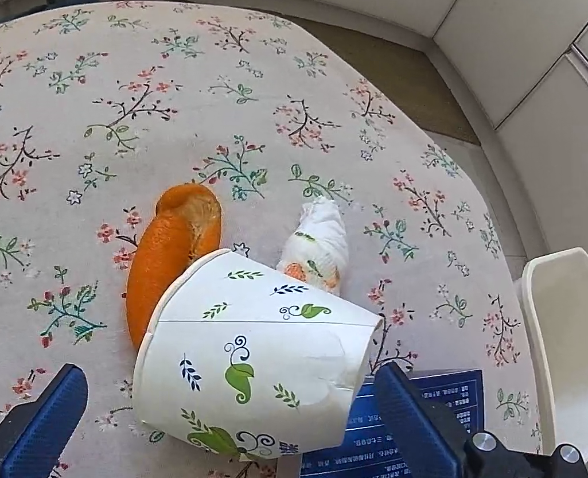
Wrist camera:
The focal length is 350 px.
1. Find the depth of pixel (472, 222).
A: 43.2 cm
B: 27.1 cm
B
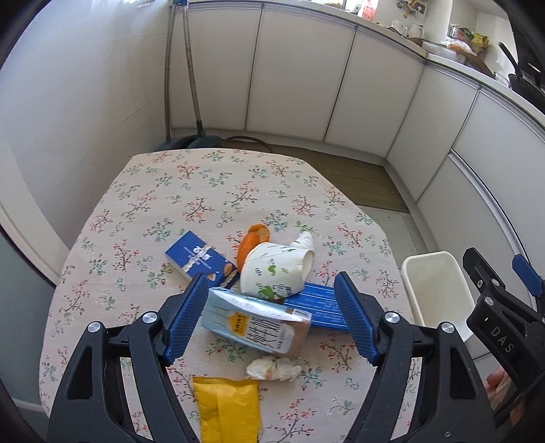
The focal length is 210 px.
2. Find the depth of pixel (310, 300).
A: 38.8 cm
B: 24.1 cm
B
